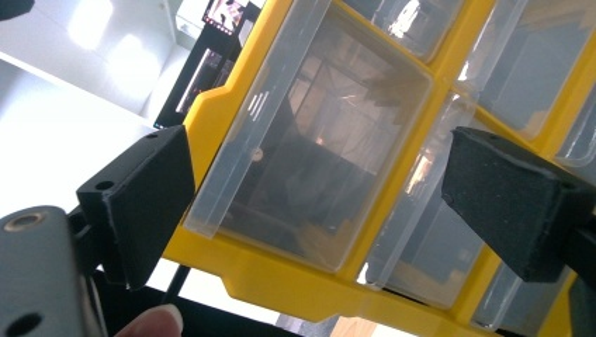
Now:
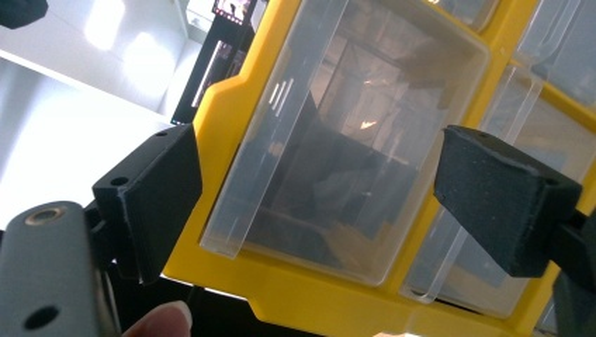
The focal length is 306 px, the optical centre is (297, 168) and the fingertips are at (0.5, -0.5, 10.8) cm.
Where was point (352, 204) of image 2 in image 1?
[319, 204]
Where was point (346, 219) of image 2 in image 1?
[314, 218]
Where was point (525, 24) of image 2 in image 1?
[462, 60]
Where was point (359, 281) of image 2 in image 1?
[319, 267]
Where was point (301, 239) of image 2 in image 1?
[271, 230]
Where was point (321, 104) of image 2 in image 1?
[297, 114]
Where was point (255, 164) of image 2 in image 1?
[234, 161]
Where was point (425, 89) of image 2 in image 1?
[386, 107]
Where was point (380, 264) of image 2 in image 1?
[338, 253]
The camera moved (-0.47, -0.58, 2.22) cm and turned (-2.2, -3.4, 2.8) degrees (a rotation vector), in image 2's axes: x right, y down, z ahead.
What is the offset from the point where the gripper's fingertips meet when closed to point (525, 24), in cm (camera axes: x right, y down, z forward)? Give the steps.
Same point in image 1: (462, 60)
Lens distortion: small
Corrected for the turn = (462, 60) rotated by (2.2, 3.4, -2.8) degrees = (483, 34)
Shift in x = 483 - 525 = -42 px
Pixels from centre = 483 - 297 = 186 px
Depth = (focal length * move right - pixels from centre * move ahead) / shift = (306 * (-0.47) - 186 * 2.22) / (-42) = (-143.82 - 412.92) / (-42) = -556.74 / (-42) = 13.3 cm
Right of the camera = (x - centre x) * depth / focal length = (525 - 297) * 13.3 / 306 = 9.9 cm
Down from the camera = (y - centre y) * depth / focal length = (24 - 168) * 13.3 / 306 = -6.3 cm
From the fingertips = (right, down, depth) - fingertips = (9.9, -6.3, 13.3) - (0.5, -0.5, 10.8) = (9.4, -5.8, 2.5) cm
Between the fingers? no
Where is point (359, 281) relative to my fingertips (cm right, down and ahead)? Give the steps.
Same point in image 1: (319, 267)
Lens distortion: small
Corrected for the turn = (319, 267) rotated by (2.2, 3.4, -2.8) degrees = (342, 253)
Shift in y = 253 - 281 = -28 px
Pixels from centre = 253 - 168 = 85 px
Depth = (focal length * move down - pixels from centre * move ahead) / shift = (306 * (-0.58) - 85 * 2.22) / (-28) = (-177.48 - 188.7) / (-28) = -366.18 / (-28) = 13.1 cm
Right of the camera = (x - centre x) * depth / focal length = (359 - 297) * 13.1 / 306 = 2.7 cm
Down from the camera = (y - centre y) * depth / focal length = (281 - 168) * 13.1 / 306 = 4.8 cm
From the fingertips = (right, down, depth) - fingertips = (2.7, 4.8, 13.1) - (0.5, -0.5, 10.8) = (2.2, 5.3, 2.3) cm
Between the fingers? no
